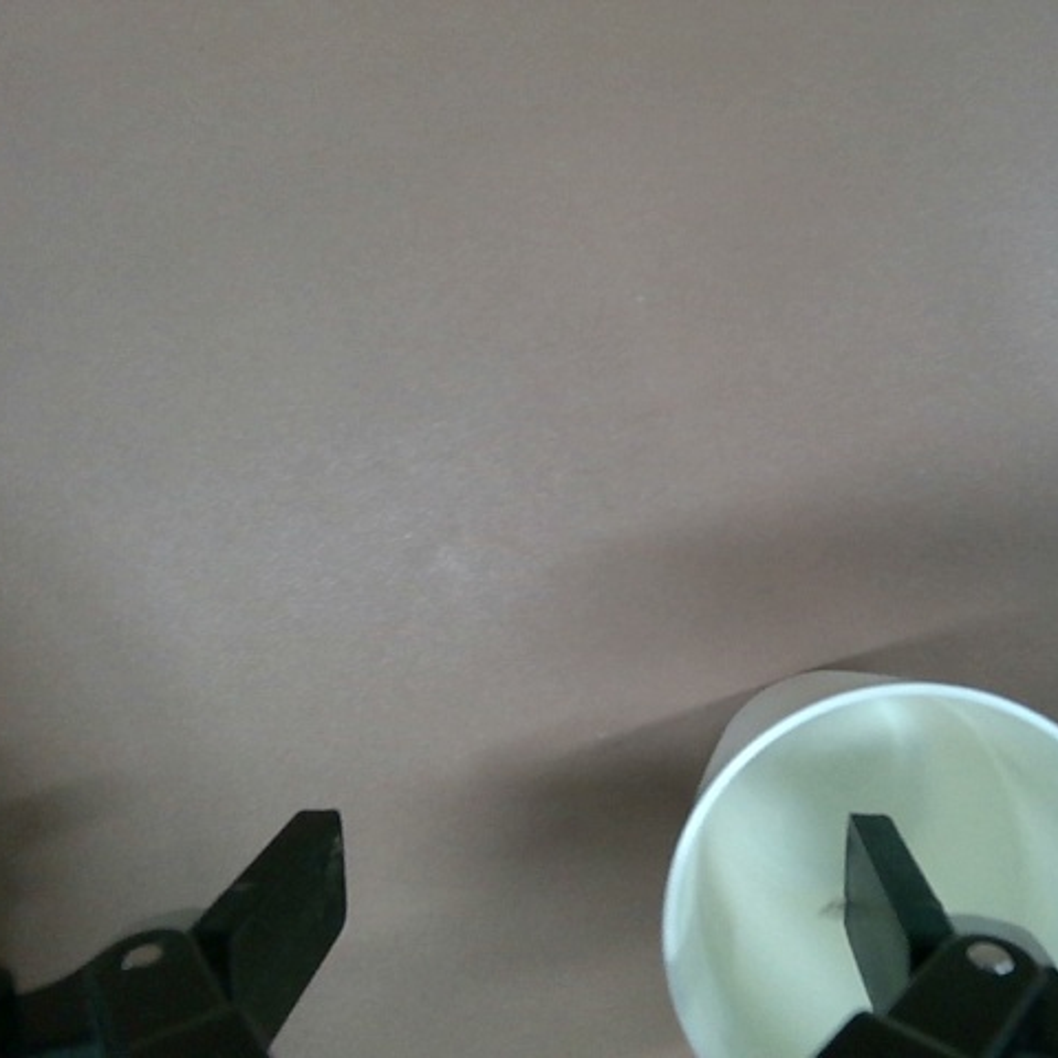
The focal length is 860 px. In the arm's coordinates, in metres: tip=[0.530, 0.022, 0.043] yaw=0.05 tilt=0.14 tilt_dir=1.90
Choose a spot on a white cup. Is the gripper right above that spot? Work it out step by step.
White cup: pixel (1026, 836)
Going straight down, the gripper lands at: (615, 796)
Error right in the picture ≈ 0.087 m
Error up in the picture ≈ 0.000 m
Picture right, in the arm's axes = (cos(yaw), sin(yaw)) = (cos(0.05), sin(0.05)) = (0.999, 0.050)
Picture up, in the arm's axes = (-sin(yaw), cos(yaw)) = (-0.050, 0.999)
Move = error right × picture right + error up × picture up = 0.087 × (0.999, 0.050) + 0.000 × (-0.050, 0.999) = (0.087, 0.004) m
New position = tip + move = (0.530, 0.022) + (0.087, 0.004) = (0.617, 0.026) m
Length of the move = √(0.087² + 0.004²) = 0.087 m
Lined up (within 0.02 m)? 0.087 ≥ 0.02, so no
